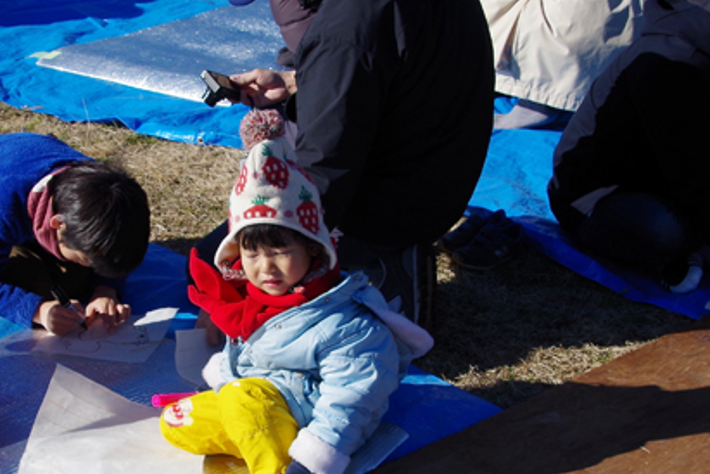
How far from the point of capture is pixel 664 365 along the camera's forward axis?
317 centimetres

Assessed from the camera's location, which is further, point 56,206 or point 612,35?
point 612,35

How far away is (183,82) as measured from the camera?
5.10 m

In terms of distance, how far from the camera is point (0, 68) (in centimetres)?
551

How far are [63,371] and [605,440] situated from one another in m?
1.44

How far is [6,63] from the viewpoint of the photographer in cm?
558

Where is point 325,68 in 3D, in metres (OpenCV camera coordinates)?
(-0.08, -0.45, 3.00)

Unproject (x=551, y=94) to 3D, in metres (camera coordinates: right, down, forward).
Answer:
(0.78, -0.57, 4.55)

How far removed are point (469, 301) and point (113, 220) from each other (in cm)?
120

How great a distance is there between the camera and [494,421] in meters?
2.92

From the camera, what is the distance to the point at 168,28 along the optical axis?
19.0 feet

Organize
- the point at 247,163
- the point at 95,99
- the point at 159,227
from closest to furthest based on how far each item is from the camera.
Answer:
the point at 247,163, the point at 159,227, the point at 95,99

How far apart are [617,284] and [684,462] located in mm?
1048

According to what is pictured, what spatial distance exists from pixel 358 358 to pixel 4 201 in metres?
1.29

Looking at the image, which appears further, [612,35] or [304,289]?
[612,35]

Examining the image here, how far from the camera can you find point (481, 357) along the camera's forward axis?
10.9 ft

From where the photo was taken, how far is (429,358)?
3.34 m

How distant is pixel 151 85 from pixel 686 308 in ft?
8.87

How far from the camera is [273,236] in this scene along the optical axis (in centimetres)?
260

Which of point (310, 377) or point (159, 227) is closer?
point (310, 377)

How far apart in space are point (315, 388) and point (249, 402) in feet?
0.59

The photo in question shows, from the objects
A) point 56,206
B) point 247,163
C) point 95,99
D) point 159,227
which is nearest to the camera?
point 247,163

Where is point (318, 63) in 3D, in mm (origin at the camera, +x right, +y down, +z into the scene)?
(-98, -462, 3015)
